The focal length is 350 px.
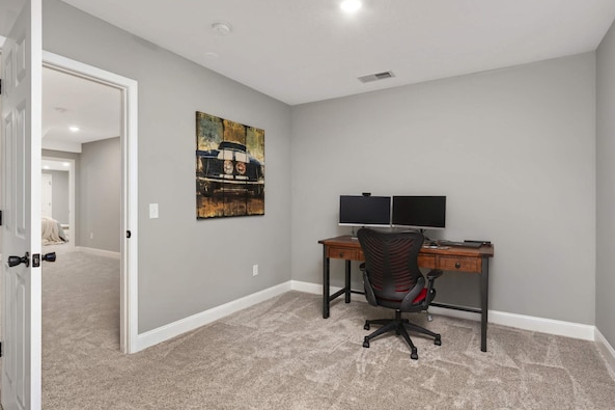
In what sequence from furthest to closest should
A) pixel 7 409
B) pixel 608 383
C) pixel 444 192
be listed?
1. pixel 444 192
2. pixel 608 383
3. pixel 7 409

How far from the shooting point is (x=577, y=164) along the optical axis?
302 centimetres

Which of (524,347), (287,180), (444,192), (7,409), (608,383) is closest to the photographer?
(7,409)

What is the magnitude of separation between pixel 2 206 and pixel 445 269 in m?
3.06

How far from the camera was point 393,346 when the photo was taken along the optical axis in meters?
2.81

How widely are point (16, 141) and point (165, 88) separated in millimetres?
1470

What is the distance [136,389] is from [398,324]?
200 centimetres

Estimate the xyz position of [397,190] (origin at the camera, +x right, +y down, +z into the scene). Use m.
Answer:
(0.99, -0.16, 3.83)

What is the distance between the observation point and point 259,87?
3813 millimetres

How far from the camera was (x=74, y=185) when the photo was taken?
24.5 ft

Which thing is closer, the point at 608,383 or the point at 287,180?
the point at 608,383

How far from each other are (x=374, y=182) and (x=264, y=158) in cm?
131

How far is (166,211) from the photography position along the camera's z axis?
9.46ft

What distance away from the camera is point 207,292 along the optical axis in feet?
10.8

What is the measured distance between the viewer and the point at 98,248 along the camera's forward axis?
23.6 feet

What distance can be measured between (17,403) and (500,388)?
266 centimetres

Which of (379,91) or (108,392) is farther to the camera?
(379,91)

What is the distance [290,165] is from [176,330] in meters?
2.42

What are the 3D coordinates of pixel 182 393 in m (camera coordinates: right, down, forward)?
(-0.76, 1.15, 2.07)

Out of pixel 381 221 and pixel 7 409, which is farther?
pixel 381 221

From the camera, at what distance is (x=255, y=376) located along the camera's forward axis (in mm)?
2292

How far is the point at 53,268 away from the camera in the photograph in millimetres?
5700

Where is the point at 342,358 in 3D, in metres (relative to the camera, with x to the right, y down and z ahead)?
(0.26, 1.14, 2.57)
